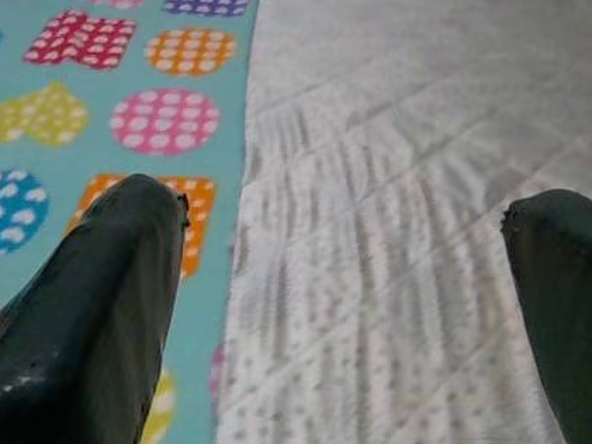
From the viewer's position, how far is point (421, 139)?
2.266ft

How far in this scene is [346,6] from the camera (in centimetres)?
92.9

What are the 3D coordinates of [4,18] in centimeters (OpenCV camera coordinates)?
(-42.8, -29.9, 82.6)

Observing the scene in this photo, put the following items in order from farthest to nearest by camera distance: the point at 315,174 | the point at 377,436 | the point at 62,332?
the point at 315,174 > the point at 377,436 > the point at 62,332

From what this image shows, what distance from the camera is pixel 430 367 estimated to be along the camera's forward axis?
479mm

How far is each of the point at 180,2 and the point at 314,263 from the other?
1.830 feet

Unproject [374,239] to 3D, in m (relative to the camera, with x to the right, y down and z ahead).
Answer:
(0.079, 0.017, 0.574)

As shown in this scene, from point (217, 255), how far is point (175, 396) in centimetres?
14.5

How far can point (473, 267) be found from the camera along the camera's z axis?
55.5cm

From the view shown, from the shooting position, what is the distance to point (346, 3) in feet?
3.074

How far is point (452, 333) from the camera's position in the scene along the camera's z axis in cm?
50.3

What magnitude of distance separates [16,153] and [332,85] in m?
0.397

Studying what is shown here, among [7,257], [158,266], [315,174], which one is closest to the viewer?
[158,266]

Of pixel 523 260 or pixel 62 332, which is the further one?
pixel 523 260

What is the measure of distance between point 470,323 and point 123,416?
0.475m

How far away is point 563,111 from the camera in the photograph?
0.748 metres

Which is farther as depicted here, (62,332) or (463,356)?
(463,356)

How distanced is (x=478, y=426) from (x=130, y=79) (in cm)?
57.7

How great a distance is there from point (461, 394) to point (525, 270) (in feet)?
1.312

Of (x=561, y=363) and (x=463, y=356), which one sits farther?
(x=463, y=356)

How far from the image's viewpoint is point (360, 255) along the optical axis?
560 millimetres

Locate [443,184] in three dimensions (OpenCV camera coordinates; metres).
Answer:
(0.164, -0.042, 0.636)

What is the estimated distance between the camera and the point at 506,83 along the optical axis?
788 mm
